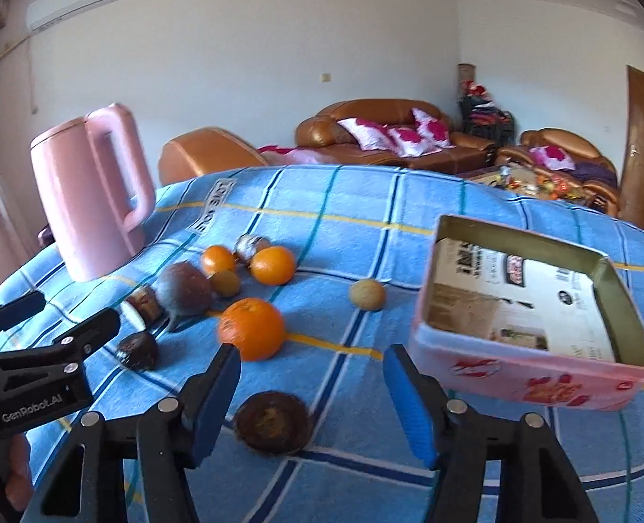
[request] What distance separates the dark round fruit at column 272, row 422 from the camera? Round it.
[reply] 13 centimetres
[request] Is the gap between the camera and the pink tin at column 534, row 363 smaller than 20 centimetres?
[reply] yes
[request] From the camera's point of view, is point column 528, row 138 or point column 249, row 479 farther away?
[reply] point column 528, row 138
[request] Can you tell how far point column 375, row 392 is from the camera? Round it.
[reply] 16 centimetres
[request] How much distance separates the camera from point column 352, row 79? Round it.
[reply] 246 centimetres
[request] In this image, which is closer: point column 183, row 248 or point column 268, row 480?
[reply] point column 268, row 480
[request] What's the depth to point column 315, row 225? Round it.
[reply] 32 centimetres
